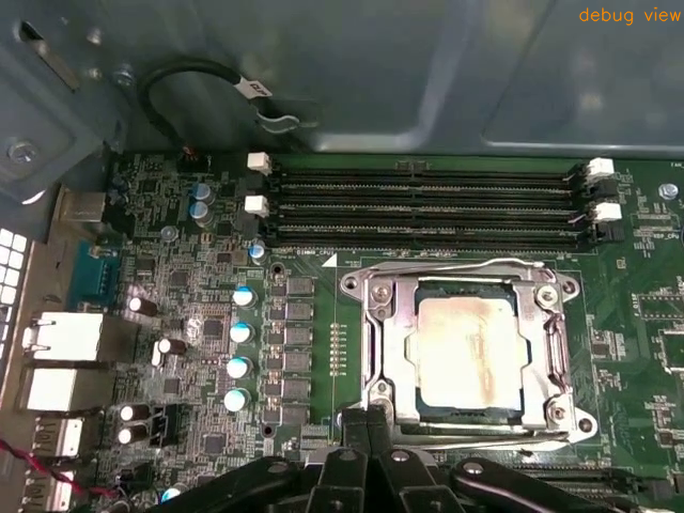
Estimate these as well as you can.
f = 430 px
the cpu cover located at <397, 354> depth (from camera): 17 cm
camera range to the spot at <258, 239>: 18 cm
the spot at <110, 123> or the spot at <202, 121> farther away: The spot at <202, 121>
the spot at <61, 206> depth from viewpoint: 16 cm
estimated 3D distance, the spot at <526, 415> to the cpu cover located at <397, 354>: 5 cm
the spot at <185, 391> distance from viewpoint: 17 cm
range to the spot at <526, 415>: 16 cm
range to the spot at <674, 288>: 18 cm
